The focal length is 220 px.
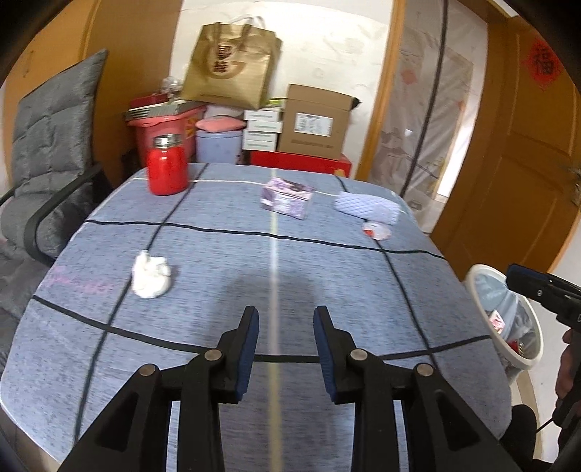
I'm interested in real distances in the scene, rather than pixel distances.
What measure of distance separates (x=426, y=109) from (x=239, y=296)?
4.792 feet

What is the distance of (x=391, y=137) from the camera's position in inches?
42.97

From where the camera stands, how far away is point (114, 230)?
0.817 feet

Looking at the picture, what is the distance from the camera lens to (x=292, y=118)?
2.257ft

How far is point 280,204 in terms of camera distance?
326 millimetres

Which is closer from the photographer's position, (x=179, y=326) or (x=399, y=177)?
(x=179, y=326)

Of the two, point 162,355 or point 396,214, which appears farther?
point 396,214

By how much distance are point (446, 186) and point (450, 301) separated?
147.1 centimetres

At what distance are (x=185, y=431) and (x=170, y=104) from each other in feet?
2.686

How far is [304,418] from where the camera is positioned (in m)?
0.126

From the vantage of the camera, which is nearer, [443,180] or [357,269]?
[357,269]

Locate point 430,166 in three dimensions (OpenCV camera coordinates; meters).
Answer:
(0.940, -0.577, 1.179)

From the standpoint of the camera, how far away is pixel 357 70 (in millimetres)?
679

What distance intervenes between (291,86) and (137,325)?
79.3 centimetres

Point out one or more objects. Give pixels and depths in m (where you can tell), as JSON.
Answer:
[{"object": "wooden door", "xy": [527, 145]}, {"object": "white foam net", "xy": [367, 207]}, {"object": "crumpled white tissue", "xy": [151, 278], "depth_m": 0.176}, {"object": "gold paper bag", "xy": [232, 62]}, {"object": "grey padded chair", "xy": [47, 171]}, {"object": "small round lid", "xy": [378, 230], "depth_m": 0.345}]

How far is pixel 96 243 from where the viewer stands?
8.76 inches

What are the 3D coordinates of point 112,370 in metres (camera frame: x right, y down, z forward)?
(-0.143, 0.095, 0.120)

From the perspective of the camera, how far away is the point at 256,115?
66.8 cm
